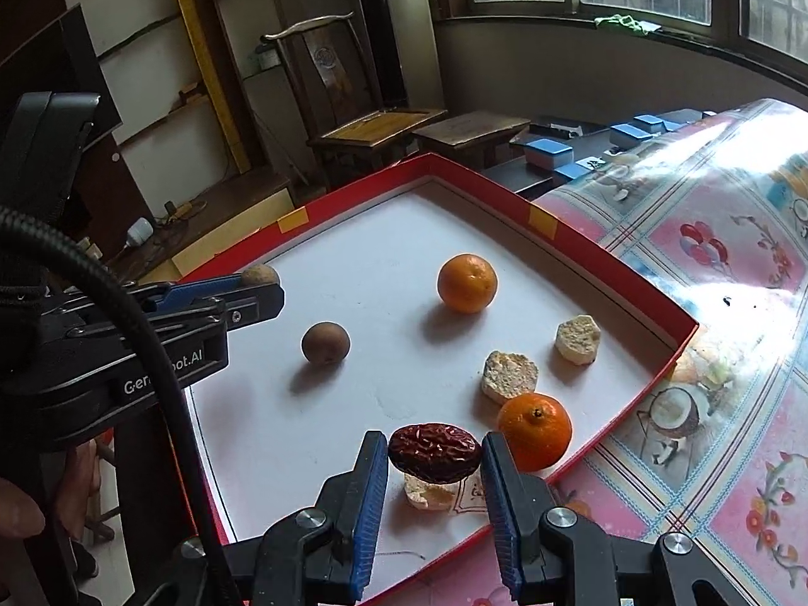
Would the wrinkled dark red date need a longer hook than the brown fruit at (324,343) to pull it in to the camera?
No
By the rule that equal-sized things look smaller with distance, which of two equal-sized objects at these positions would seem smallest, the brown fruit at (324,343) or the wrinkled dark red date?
The brown fruit
